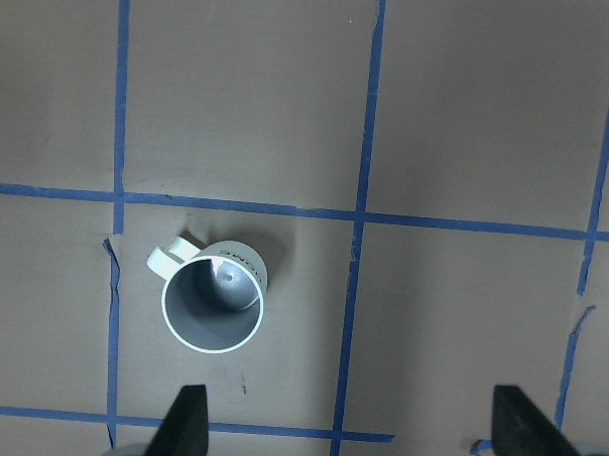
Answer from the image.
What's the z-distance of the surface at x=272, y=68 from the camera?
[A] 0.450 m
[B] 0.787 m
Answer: A
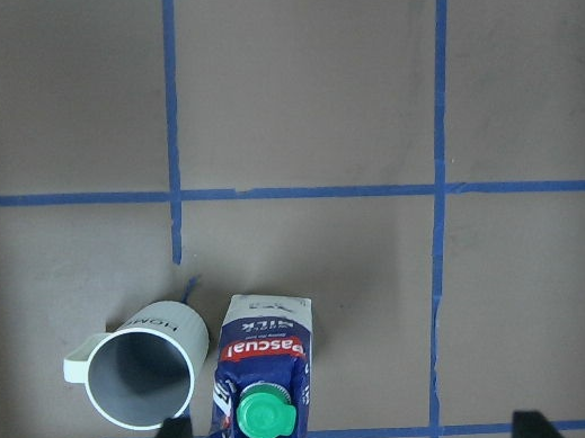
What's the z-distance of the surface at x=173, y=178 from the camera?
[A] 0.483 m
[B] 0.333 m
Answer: A
